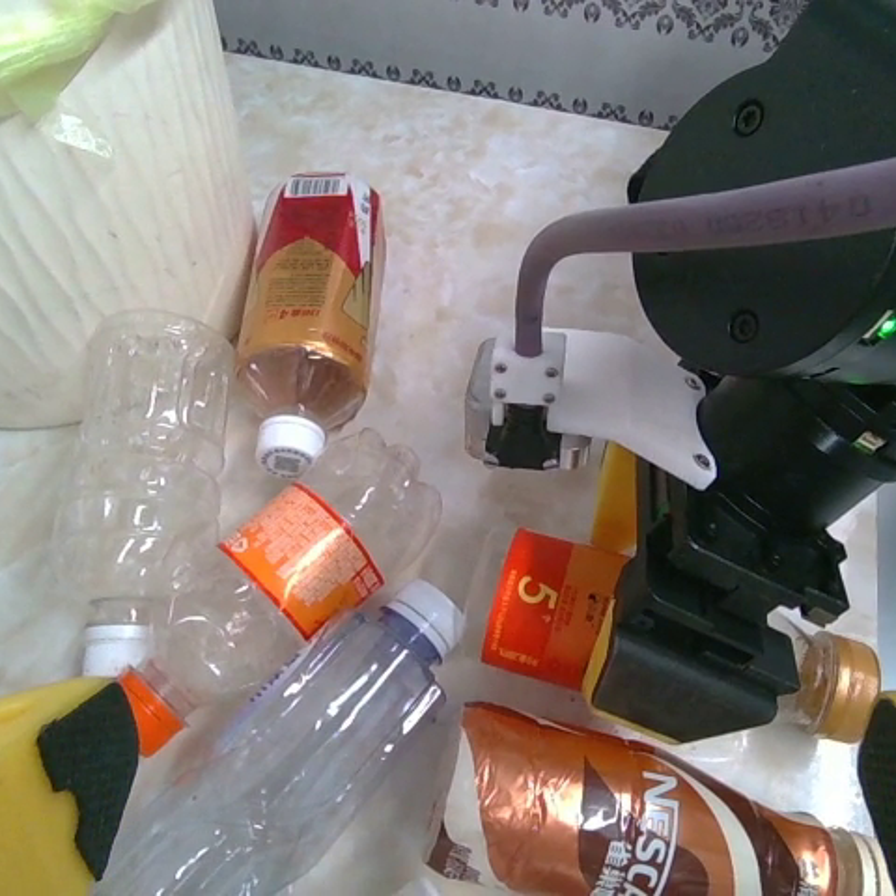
Would a gripper moving from the brown coffee bottle @ (654, 822) to the red-labelled tea bottle @ (308, 280) need to go rightward in the frame?
Answer: No
Using a depth slice that isolates whichever of the red-labelled tea bottle @ (308, 280) and the brown coffee bottle @ (654, 822) is nearer, would the slice exclude the brown coffee bottle @ (654, 822)?
Answer: No
Scanning the image like a line of Arabic text, which would you come to first, the orange-labelled juice bottle @ (551, 598) or the red-labelled tea bottle @ (308, 280)?
Answer: The orange-labelled juice bottle
Sorting by position in the frame with the highest in the image listed first, which of the brown coffee bottle @ (654, 822) or the red-labelled tea bottle @ (308, 280) comes first?
Answer: The red-labelled tea bottle
Were the photo printed and hung upside down on a wall, which of the brown coffee bottle @ (654, 822) or the red-labelled tea bottle @ (308, 280) would be seen nearer the ceiling?
Answer: The brown coffee bottle
If the goal is to get the pale-yellow bin @ (77, 224) nearer the photo's vertical midline, should I tap its left or right side?
Answer: Left
